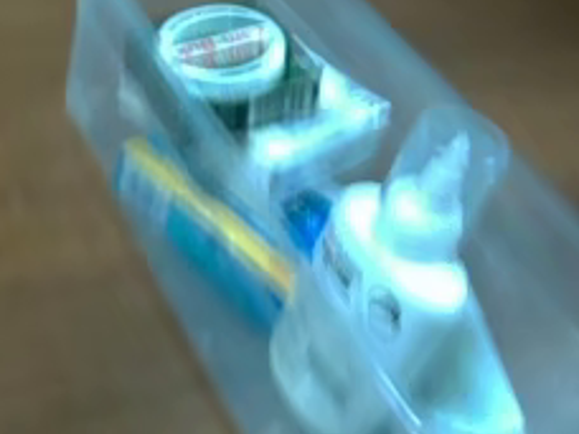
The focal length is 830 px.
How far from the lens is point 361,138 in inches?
15.96

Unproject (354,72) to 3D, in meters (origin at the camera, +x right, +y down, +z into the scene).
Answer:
(0.030, -0.073, 0.436)

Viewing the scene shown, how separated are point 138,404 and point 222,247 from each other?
81 millimetres

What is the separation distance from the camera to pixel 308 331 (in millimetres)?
327

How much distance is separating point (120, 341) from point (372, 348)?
0.366 ft

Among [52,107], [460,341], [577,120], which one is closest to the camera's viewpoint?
[460,341]

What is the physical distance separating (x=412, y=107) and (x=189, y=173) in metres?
0.115

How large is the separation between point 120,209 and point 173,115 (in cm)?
8.4

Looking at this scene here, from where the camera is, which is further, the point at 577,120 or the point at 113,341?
the point at 577,120

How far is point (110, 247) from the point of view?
38.5cm

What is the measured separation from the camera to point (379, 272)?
29.3cm

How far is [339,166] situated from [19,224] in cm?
15.4

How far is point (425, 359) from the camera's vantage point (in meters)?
0.306

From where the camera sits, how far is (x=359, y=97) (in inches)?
15.84

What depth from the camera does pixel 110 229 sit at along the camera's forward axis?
1.290 feet

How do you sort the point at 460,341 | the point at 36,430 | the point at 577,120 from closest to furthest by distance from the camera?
the point at 36,430, the point at 460,341, the point at 577,120

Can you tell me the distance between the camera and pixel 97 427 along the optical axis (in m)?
0.314

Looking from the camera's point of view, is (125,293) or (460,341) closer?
(460,341)

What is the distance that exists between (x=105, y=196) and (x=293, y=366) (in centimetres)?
13.4

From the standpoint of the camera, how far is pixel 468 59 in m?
0.638

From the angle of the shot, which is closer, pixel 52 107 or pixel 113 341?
pixel 113 341

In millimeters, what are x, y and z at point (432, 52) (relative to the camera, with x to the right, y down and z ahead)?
(98, -118, 631)

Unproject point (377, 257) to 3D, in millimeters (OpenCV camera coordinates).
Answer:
(28, 14, 294)
